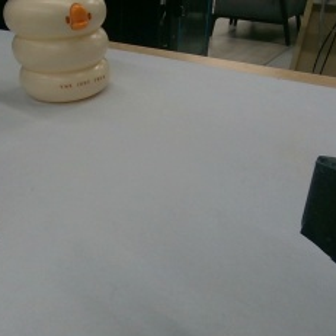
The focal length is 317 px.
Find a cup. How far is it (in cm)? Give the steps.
Position in the image: (63, 50)
Edge pixels: (13, 51), (105, 51)
Size in pixels = 105 - 13 = 92 px
Real size ≈ 9.3 cm
Distance = focal length · real size / size in pixels = 317 · 9.3 / 92 = 32.0 cm
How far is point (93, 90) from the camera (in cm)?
34.0
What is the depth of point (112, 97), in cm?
34.9
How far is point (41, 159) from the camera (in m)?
0.255
